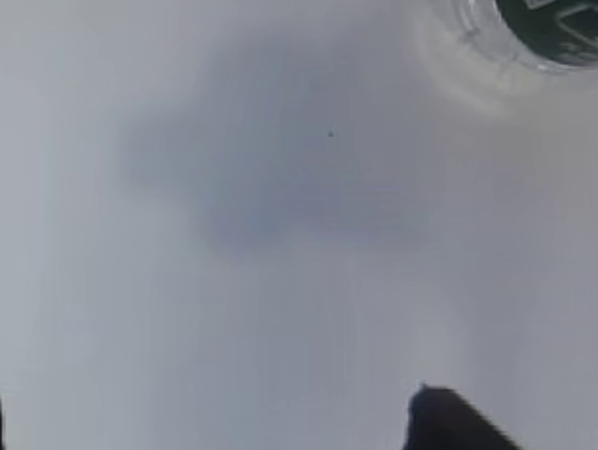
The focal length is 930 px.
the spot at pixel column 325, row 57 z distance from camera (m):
0.280
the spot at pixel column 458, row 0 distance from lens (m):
0.286
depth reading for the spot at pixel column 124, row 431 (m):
0.264
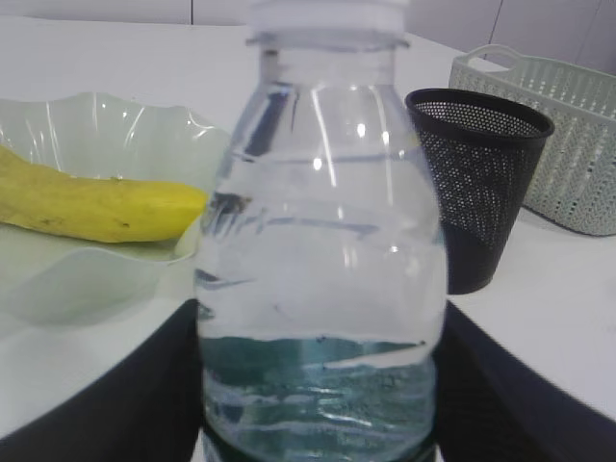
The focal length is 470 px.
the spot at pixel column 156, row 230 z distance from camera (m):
0.273
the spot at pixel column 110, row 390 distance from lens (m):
0.080
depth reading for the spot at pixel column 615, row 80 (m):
0.485
